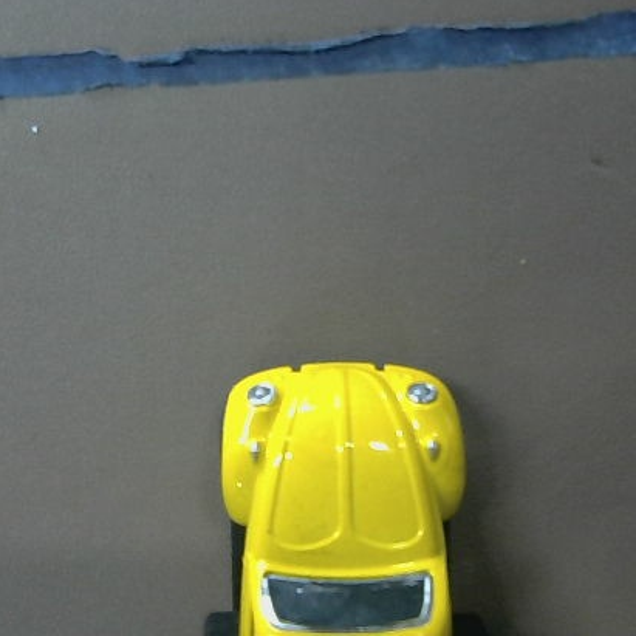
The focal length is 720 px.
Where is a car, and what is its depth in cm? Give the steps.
Location: (344, 454)
Opposite edges: (223, 493), (454, 512)
Size in the image = sqrt((454 - 223)^2 + (512 - 493)^2) = 232 px
Physical size ≈ 4.3 cm
Depth = focal length * physical size / size in the image = 720 * 4.3 / 232 = 13.3 cm
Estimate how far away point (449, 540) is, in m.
0.143
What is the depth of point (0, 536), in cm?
16.1
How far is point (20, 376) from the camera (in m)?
0.161
